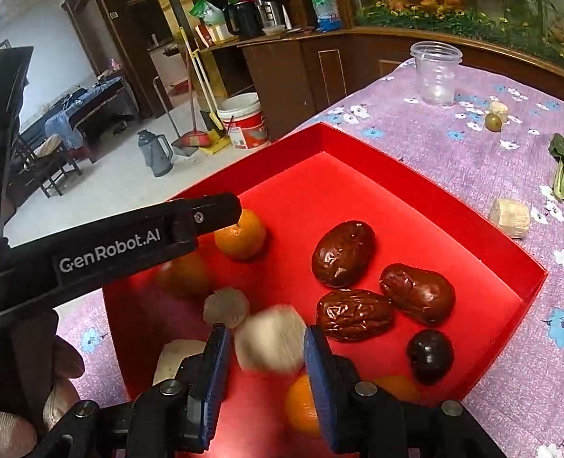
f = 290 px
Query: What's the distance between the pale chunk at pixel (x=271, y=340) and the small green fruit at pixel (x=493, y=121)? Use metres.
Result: Estimated: 0.364 m.
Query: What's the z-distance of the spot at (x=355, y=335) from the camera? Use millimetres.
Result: I'd say 147 mm.
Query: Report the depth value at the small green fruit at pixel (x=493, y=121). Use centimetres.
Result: About 27.9 cm.
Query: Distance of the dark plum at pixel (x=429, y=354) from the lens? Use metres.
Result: Depth: 0.122 m.
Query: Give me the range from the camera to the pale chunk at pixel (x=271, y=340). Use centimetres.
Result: Estimated at 14.0 cm.
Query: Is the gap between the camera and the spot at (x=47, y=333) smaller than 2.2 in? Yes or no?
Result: no
